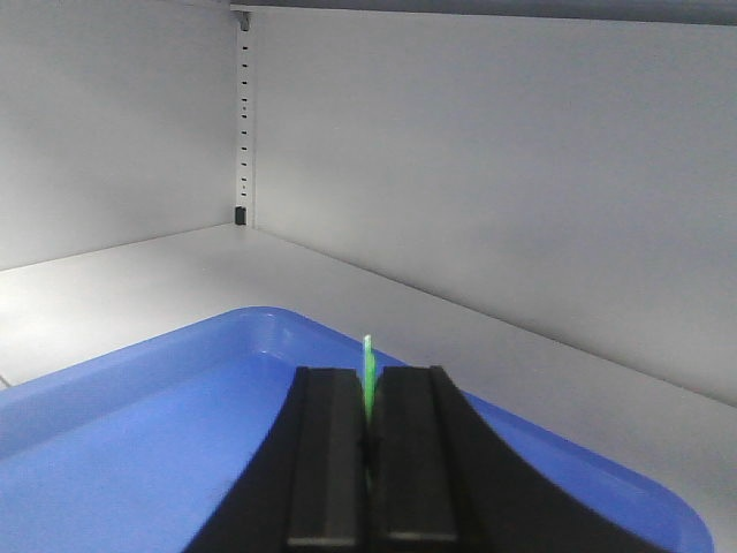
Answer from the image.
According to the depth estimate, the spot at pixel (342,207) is 63.7 centimetres from the camera.
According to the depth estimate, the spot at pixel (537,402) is 40.5 centimetres from the camera.
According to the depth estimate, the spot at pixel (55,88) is 53.1 centimetres from the camera.
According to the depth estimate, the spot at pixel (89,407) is 33.7 centimetres from the camera.
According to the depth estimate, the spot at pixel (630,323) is 46.6 centimetres from the camera.
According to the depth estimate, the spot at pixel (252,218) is 73.2 centimetres from the camera.
